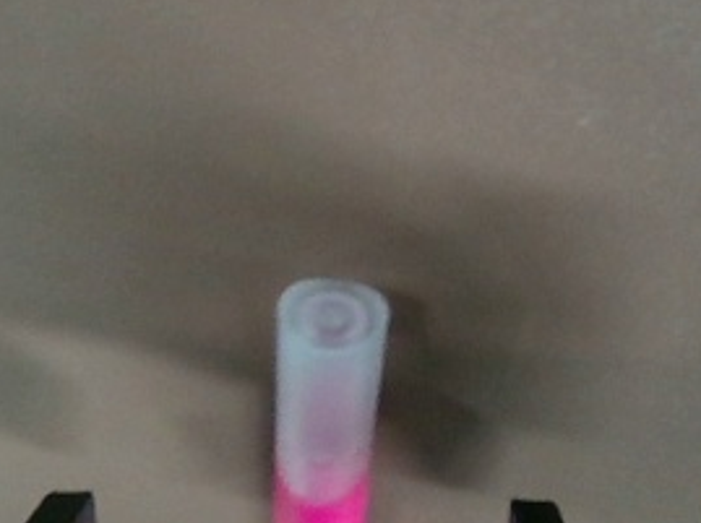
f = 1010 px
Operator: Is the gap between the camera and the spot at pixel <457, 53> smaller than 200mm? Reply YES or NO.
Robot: YES
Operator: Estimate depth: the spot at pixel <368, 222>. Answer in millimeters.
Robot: 136mm
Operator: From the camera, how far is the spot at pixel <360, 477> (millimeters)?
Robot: 168mm
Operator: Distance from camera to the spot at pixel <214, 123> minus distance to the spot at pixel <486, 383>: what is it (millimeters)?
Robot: -25mm
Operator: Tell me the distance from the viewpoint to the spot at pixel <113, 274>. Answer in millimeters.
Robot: 150mm
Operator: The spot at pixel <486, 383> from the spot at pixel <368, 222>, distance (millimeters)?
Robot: 35mm
